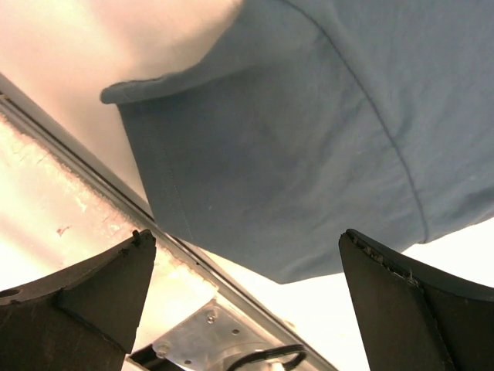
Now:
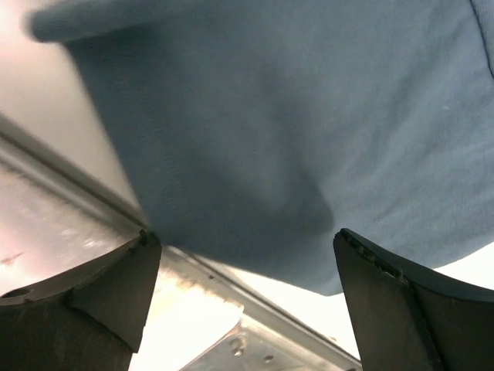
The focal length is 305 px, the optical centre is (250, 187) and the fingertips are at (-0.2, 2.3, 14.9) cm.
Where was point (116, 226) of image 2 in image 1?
[132, 215]
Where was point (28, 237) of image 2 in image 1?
[75, 216]
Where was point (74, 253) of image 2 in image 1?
[103, 230]
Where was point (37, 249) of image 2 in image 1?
[80, 225]
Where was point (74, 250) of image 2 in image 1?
[104, 228]
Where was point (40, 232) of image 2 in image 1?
[83, 214]
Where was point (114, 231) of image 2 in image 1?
[131, 218]
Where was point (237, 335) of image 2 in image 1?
[211, 308]
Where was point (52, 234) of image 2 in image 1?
[91, 216]
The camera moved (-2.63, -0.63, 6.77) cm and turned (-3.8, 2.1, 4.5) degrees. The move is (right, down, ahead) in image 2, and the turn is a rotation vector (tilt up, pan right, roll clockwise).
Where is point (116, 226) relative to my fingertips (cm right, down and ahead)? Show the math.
In image 1: (132, 215)
Lens distortion: small
With the camera's turn undone = (132, 215) rotated by (3.8, -2.1, -4.5) degrees = (121, 205)
Parallax in y = 205 - 226 = -21 px
Pixels from centre = 205 - 187 = 18 px
Depth = (focal length * move down - pixels from centre * move ahead) / parallax = (305 * (-0.63) - 18 * 6.77) / (-21) = (-192.15 - 121.86) / (-21) = -314.01 / (-21) = 15.0 cm
Right of the camera = (x - centre x) * depth / focal length = (116 - 250) * 15.0 / 305 = -6.6 cm
Down from the camera = (y - centre y) * depth / focal length = (226 - 187) * 15.0 / 305 = 1.9 cm
From the fingertips = (right, down, depth) - fingertips = (-6.6, 1.9, 15.0) - (-0.2, 2.3, 14.9) = (-6.4, -0.4, 0.1) cm
If I closed now, would that point be between the fingertips? no
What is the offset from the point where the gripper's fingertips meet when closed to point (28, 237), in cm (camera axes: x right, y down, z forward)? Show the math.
In image 1: (75, 216)
Lens distortion: small
With the camera's turn undone = (75, 216) rotated by (3.8, -2.1, -4.5) degrees = (63, 210)
Parallax in x = 63 - 28 = 35 px
Pixels from centre = 63 - 250 = -187 px
Depth = (focal length * move right - pixels from centre * move ahead) / parallax = (305 * (-2.63) - (-187) * 6.77) / 35 = (-802.15 - (-1265.99)) / 35 = 463.84 / 35 = 13.3 cm
Right of the camera = (x - centre x) * depth / focal length = (28 - 250) * 13.3 / 305 = -9.7 cm
Down from the camera = (y - centre y) * depth / focal length = (237 - 187) * 13.3 / 305 = 2.2 cm
From the fingertips = (right, down, depth) - fingertips = (-9.7, 2.2, 13.3) - (-0.2, 2.3, 14.9) = (-9.5, -0.1, -1.6) cm
If I closed now, would that point be between the fingertips? no
